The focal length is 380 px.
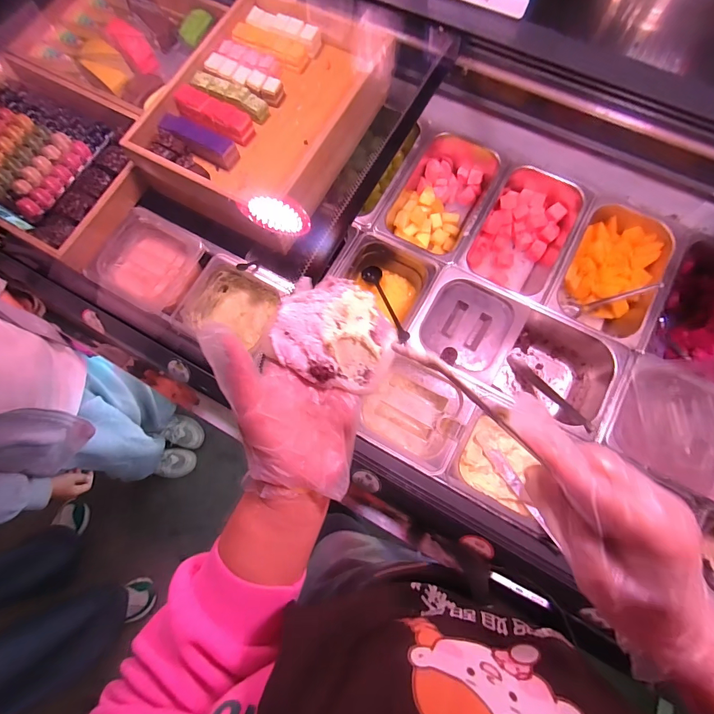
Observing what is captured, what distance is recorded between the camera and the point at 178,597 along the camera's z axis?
0.29m

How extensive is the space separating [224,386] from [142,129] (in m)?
0.60

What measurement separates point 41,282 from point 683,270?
119.8 cm

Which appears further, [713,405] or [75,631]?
[75,631]

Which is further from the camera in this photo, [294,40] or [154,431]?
[154,431]

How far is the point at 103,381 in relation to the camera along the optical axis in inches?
32.74

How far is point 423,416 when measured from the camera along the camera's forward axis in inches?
25.53

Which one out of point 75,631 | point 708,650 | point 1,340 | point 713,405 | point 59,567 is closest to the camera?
point 708,650

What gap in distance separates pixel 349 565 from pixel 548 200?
75.2 centimetres

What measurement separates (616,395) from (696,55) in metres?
0.67

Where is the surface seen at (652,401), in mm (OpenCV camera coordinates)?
(454, 67, 611)

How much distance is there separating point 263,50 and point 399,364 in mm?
613

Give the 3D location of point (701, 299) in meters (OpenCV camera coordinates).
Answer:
(0.633, -0.107, 0.730)

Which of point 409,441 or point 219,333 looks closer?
point 219,333

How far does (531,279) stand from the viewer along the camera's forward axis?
746 millimetres

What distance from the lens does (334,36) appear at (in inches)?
30.15

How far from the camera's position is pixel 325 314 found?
32.1 centimetres

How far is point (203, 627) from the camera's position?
0.888 ft

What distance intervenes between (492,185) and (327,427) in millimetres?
616

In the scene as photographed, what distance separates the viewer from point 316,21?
748 mm

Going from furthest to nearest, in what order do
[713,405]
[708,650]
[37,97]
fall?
1. [37,97]
2. [713,405]
3. [708,650]

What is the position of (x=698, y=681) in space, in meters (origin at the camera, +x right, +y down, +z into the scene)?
(0.192, 0.183, 0.228)

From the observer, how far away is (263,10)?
0.68m
